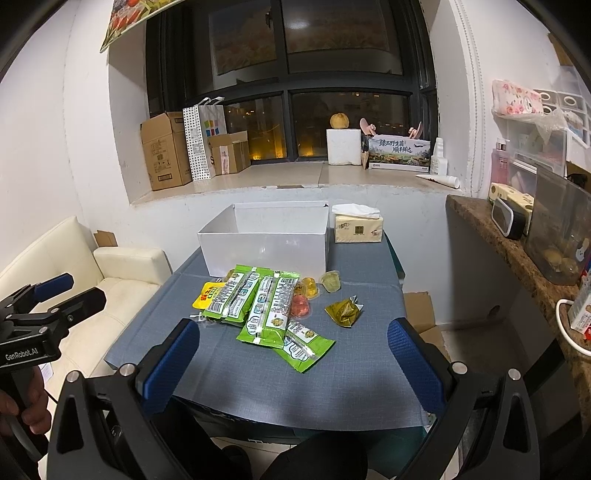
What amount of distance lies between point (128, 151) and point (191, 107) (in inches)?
15.07

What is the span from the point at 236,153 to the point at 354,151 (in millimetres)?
580

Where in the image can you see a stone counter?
(517, 258)

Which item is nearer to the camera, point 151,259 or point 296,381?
point 296,381

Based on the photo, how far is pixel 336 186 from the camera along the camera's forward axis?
0.717 meters

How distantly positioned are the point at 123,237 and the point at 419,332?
1556 mm

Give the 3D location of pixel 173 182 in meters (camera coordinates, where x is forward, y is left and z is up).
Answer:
(1.005, 0.600, 0.370)

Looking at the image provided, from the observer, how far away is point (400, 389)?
26.1 centimetres

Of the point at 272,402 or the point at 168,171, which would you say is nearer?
the point at 272,402

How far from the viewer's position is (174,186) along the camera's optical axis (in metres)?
1.016

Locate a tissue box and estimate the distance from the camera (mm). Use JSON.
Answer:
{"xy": [357, 227], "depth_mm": 601}

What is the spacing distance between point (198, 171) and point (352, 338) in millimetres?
1057

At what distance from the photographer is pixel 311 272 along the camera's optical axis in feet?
1.579

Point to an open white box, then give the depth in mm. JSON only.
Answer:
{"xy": [266, 243], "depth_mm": 460}

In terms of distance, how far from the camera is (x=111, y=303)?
845mm

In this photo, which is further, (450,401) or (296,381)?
(296,381)

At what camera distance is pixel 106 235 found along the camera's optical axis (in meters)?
1.046

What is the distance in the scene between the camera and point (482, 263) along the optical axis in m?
0.737

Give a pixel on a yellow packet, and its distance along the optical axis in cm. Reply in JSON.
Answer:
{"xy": [205, 293], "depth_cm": 44.1}

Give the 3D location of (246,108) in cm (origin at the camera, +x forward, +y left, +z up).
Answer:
(110.5, 26.4, 85.8)

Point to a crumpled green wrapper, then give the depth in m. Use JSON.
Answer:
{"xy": [343, 312], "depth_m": 0.369}

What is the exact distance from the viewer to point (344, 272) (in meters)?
0.517
